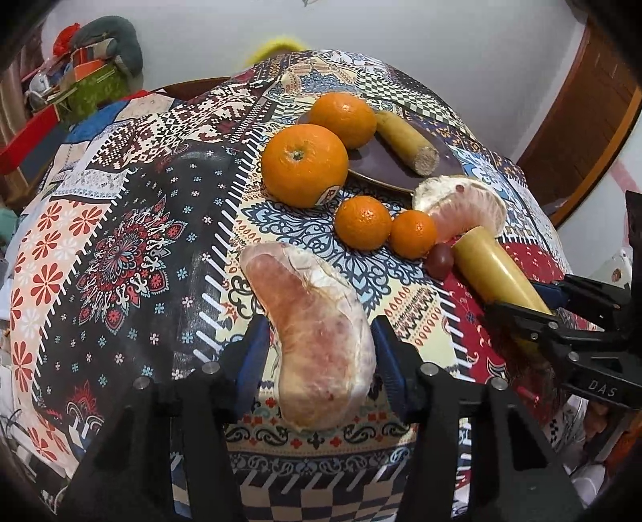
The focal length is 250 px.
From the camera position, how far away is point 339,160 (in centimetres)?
15.6

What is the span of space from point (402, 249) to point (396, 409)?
105mm

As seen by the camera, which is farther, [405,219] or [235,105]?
[235,105]

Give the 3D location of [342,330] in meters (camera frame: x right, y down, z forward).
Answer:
(0.009, 0.031, 0.106)

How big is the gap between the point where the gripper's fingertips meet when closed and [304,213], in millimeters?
82

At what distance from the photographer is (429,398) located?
63mm

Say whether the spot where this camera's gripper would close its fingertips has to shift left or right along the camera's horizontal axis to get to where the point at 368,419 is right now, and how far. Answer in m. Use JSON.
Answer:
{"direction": "right", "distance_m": 0.022}

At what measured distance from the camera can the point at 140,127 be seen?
21.9 centimetres

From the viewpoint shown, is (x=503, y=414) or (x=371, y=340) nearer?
(x=503, y=414)

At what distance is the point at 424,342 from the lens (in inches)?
4.85

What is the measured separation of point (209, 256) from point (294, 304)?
2.25 inches

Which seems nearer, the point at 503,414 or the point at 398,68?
the point at 503,414

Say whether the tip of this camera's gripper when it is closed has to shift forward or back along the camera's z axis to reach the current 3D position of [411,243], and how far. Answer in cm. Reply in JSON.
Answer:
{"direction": "forward", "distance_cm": 2.1}

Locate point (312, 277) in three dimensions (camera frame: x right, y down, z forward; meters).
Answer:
(-0.004, 0.009, 0.118)

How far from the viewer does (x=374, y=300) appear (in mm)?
137

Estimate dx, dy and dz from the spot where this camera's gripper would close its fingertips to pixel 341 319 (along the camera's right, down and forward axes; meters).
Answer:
(0.009, -0.008, -0.023)

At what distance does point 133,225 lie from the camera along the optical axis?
0.139 meters

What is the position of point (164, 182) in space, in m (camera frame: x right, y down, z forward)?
(-0.124, -0.060, 0.159)

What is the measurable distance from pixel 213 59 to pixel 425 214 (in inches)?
59.84

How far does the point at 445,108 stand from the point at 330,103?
0.517 metres

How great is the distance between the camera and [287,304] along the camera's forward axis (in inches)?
4.64

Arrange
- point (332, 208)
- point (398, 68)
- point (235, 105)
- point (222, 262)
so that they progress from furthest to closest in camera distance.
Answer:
point (398, 68) → point (235, 105) → point (332, 208) → point (222, 262)

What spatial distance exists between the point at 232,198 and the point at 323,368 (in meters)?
0.125

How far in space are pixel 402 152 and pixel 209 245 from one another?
209 mm

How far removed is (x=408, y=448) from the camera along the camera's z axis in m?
0.087

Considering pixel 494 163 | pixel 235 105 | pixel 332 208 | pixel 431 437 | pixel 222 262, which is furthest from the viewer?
pixel 494 163

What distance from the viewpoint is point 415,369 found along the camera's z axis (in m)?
0.076
